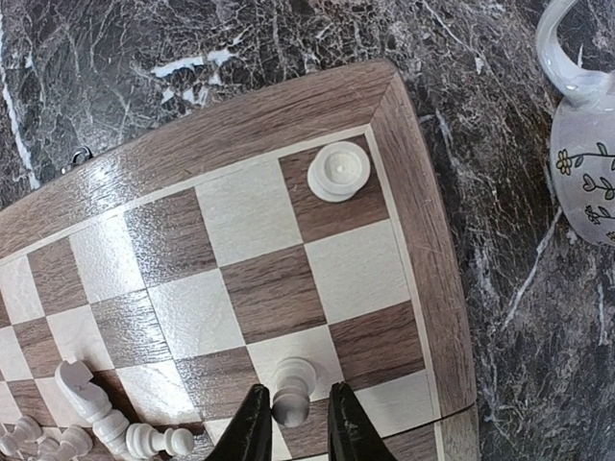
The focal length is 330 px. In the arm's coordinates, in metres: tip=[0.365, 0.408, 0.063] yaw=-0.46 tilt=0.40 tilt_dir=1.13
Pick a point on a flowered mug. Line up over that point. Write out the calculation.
Flowered mug: at (569, 153)
Spot straight below the gripper: (299, 398)
Offset right in the image ≈ 0.118 m
Offset up in the image ≈ 0.084 m
Image right, in the arm's axes = (cos(yaw), sin(yaw)) = (cos(-0.46), sin(-0.46)) = (0.896, -0.444)
Image up, in the arm's axes = (-sin(yaw), cos(yaw)) = (0.444, 0.896)
Move = offset right × image right + offset up × image up = 0.118 × (0.896, -0.444) + 0.084 × (0.444, 0.896) = (0.143, 0.023) m
New position = tip + move = (0.365, 0.408) + (0.143, 0.023) = (0.508, 0.431) m
Length of the move = √(0.143² + 0.023²) = 0.145 m
Lined up to begin with (within 0.02 m)? 0.145 ≥ 0.02, so no
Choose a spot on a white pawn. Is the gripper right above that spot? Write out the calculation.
White pawn: at (144, 441)
Spot straight below the gripper: (299, 398)
Offset right in the image ≈ -0.064 m
Offset up in the image ≈ -0.034 m
Image right, in the arm's axes = (cos(yaw), sin(yaw)) = (cos(-0.46), sin(-0.46)) = (0.896, -0.444)
Image up, in the arm's axes = (-sin(yaw), cos(yaw)) = (0.444, 0.896)
Move = offset right × image right + offset up × image up = -0.064 × (0.896, -0.444) + (-0.034) × (0.444, 0.896) = (-0.072, -0.002) m
New position = tip + move = (0.365, 0.408) + (-0.072, -0.002) = (0.293, 0.406) m
Length of the move = √((-0.072)² + (-0.002)²) = 0.072 m
Lined up (within 0.02 m)? 0.072 ≥ 0.02, so no
